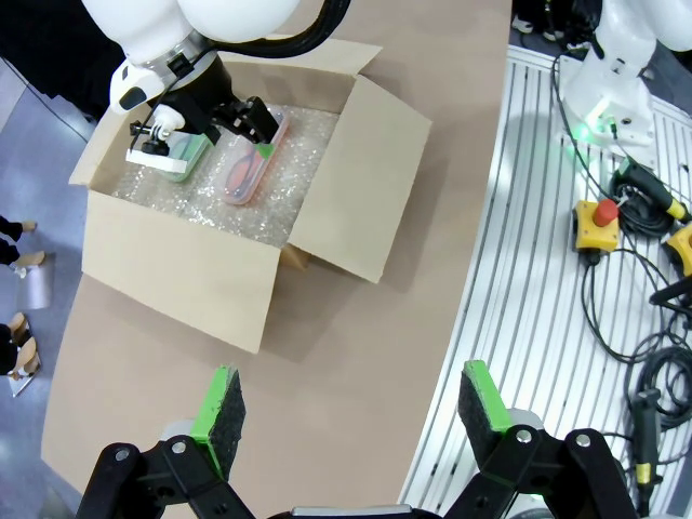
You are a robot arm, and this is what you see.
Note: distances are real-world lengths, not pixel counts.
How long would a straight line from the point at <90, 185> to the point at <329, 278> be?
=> 400 mm
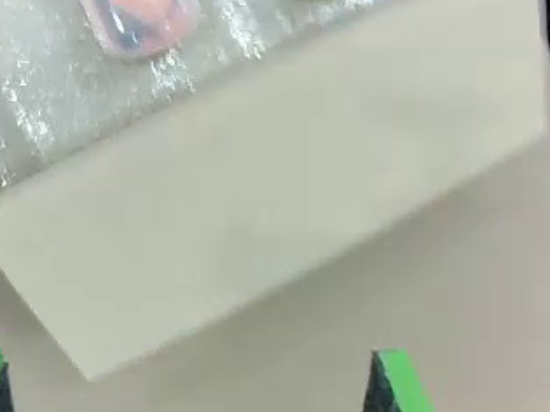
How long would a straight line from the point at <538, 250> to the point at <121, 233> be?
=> 329 mm
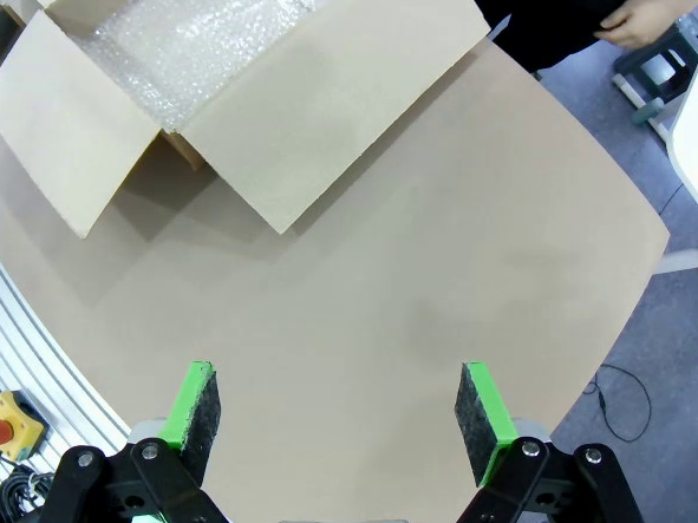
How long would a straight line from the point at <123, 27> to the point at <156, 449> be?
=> 513 mm
